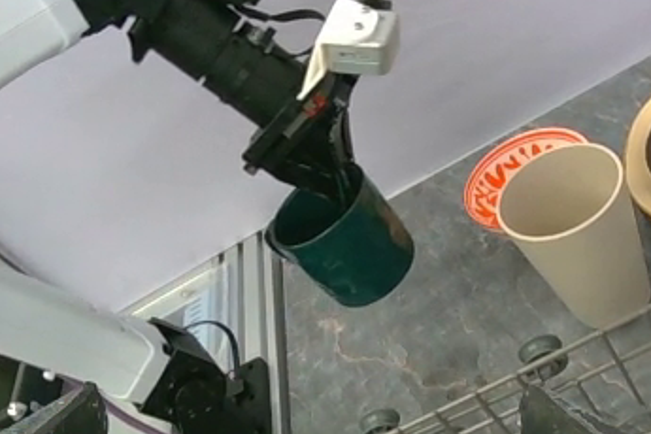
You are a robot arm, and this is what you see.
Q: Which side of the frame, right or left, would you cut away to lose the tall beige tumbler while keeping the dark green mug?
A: Right.
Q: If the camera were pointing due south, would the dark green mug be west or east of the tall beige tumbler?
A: East.
